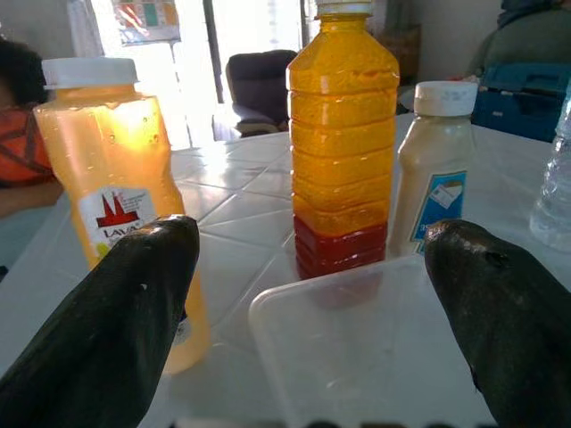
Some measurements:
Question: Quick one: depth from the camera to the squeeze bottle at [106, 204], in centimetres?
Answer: approximately 16.5 centimetres

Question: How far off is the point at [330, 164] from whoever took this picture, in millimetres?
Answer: approximately 218 millimetres

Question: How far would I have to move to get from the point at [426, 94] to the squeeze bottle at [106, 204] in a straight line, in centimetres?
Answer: approximately 21.3 centimetres

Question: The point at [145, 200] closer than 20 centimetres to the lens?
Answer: yes

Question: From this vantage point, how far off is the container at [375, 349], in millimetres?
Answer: approximately 217 millimetres

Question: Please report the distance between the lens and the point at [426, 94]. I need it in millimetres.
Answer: approximately 249 millimetres

